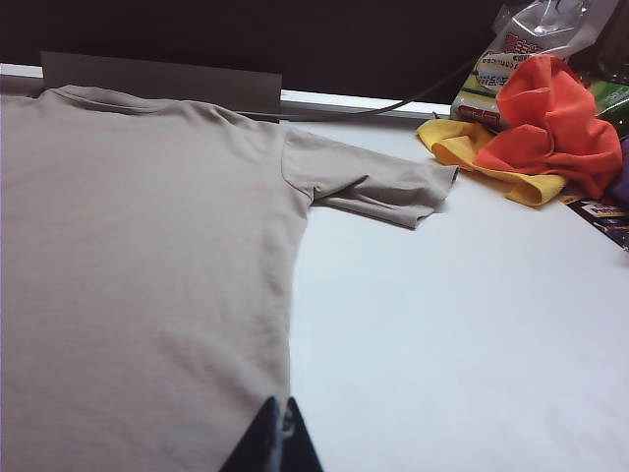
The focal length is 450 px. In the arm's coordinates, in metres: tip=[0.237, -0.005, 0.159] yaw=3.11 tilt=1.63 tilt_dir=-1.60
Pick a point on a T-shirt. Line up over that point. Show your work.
T-shirt: pixel (153, 213)
Where the gripper would land: below the picture
Offset right in the picture ≈ -0.151 m
Offset up in the picture ≈ 0.314 m
Picture right, in the arm's axes = (cos(yaw), sin(yaw)) = (cos(3.11), sin(3.11)) = (-1.000, 0.032)
Picture up, in the arm's axes = (-sin(yaw), cos(yaw)) = (-0.032, -1.000)
Move = offset right * picture right + offset up * picture up = -0.151 * (-1.000, 0.032) + 0.314 * (-0.032, -1.000) = (0.141, -0.319) m
Goal = tip + move = (0.237, -0.005) + (0.141, -0.319) = (0.378, -0.324) m
Length of the move = sqrt(0.141^2 + (-0.319)^2) = 0.349 m
Already lined up (within 0.02 m)? 0.349 >= 0.02, so no
